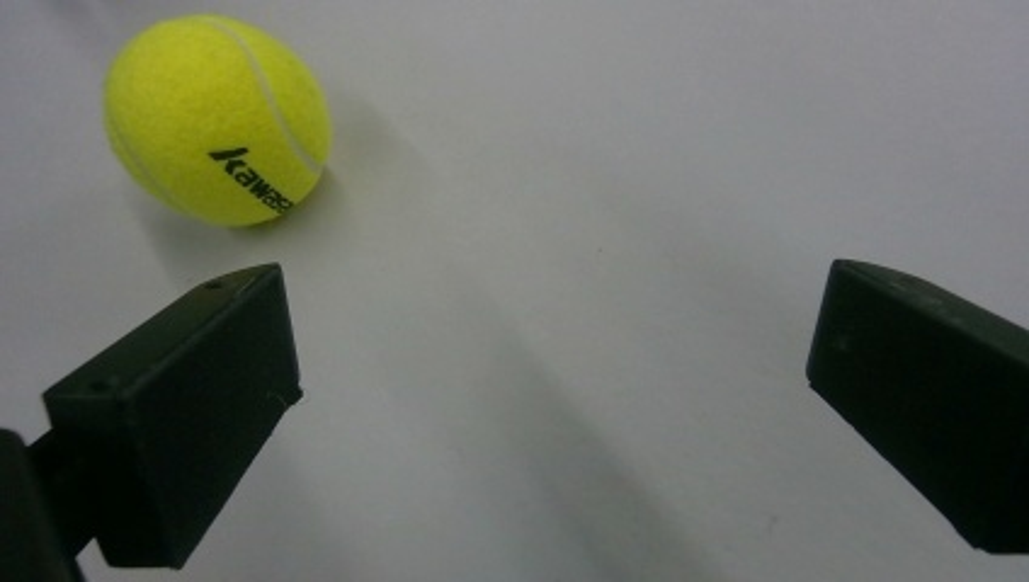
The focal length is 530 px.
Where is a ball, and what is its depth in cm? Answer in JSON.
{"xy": [222, 117], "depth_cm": 15.1}
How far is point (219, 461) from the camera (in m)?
0.070
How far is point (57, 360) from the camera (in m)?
0.172
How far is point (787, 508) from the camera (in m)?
0.150
